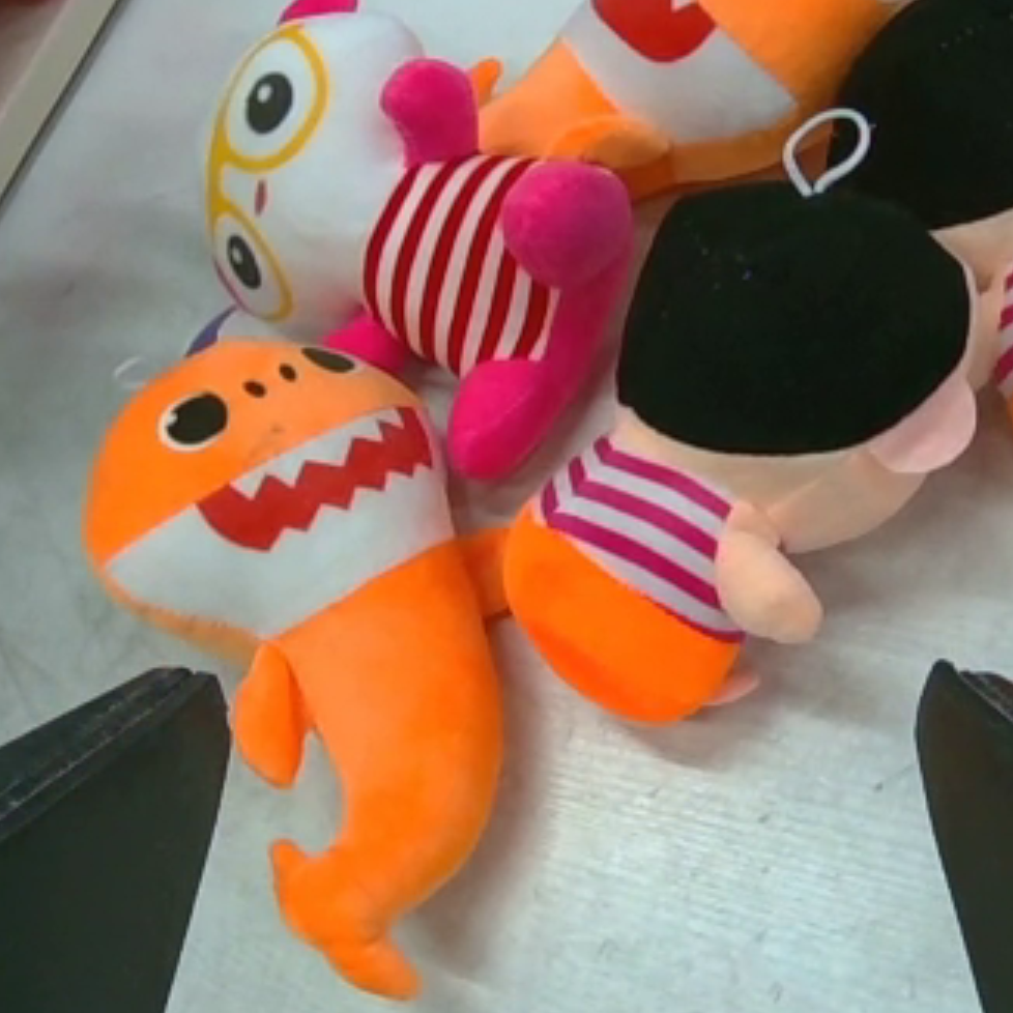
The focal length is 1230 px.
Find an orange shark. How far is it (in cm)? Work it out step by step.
Location: (271, 520)
Endpoints: (191, 359), (461, 859)
Span in the image = √((461 - 191)² + (859 - 359)²) = 568 px
True span ≈ 18.7 cm
Depth = focal length · true span / span in the image = 1230 · 18.7 / 568 = 40.5 cm
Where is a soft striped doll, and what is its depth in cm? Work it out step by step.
Location: (368, 231)
Endpoints: (227, 91), (590, 363)
Span in the image = √((590 - 227)² + (363 - 91)²) = 454 px
True span ≈ 16.5 cm
Depth = focal length · true span / span in the image = 1230 · 16.5 / 454 = 44.7 cm
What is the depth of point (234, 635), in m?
0.39
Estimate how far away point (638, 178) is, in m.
0.44
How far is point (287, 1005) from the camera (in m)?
0.40
